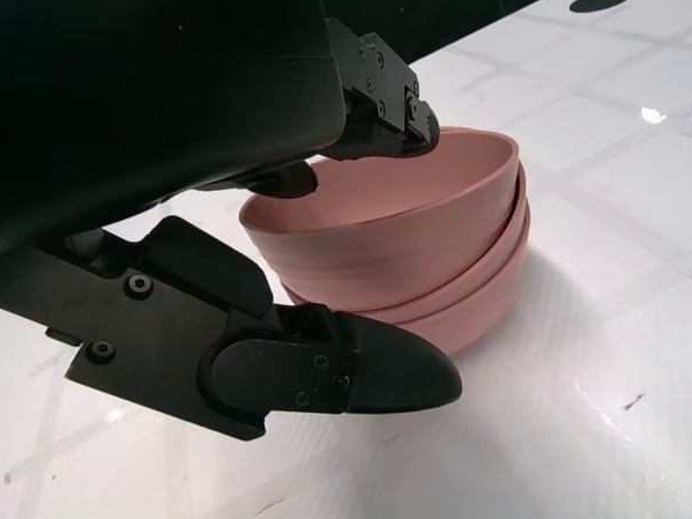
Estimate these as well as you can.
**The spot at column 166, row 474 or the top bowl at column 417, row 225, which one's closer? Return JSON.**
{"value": "top bowl at column 417, row 225"}

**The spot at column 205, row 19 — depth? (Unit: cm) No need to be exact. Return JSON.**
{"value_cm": 6}

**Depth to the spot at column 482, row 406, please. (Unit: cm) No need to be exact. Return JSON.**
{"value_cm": 20}

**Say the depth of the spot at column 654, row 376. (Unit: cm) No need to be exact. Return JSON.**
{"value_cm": 18}

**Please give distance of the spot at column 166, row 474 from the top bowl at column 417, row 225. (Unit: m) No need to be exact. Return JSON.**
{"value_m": 0.18}

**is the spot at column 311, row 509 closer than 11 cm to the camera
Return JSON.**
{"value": false}

